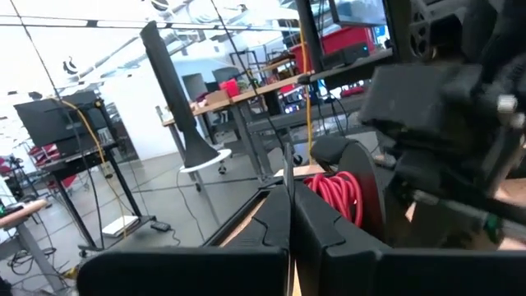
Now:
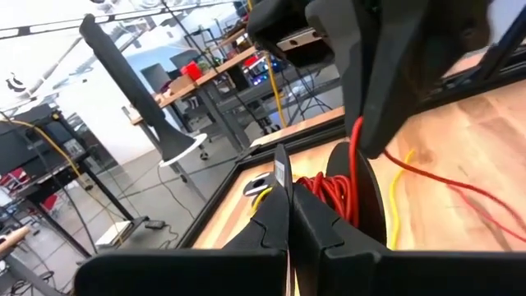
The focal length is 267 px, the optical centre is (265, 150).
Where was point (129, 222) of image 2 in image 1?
[136, 218]
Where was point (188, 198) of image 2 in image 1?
[199, 207]
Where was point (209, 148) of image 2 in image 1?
[229, 163]
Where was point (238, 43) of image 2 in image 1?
[279, 70]
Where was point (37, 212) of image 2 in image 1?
[55, 186]
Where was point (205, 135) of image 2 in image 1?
[229, 151]
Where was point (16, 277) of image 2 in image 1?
[22, 246]
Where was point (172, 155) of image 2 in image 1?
[193, 163]
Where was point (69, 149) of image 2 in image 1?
[100, 135]
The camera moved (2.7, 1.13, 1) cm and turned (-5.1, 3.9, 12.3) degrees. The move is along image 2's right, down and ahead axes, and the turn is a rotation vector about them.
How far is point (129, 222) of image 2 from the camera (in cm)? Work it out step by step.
In image 1: (136, 218)
Lens distortion: small
Without the rotation = (136, 218) rotated by (5.1, -3.9, -12.3) degrees = (132, 223)
Disparity in x = 132 − 129 = 3 px, too small to triangulate
Depth ≈ 262.9 cm
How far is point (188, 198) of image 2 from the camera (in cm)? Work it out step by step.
In image 1: (199, 207)
Lens distortion: small
Without the rotation = (199, 207) rotated by (5.1, -3.9, -12.3) degrees = (192, 198)
Disparity in x = 192 − 188 = 4 px, too small to triangulate
Depth ≈ 284.3 cm
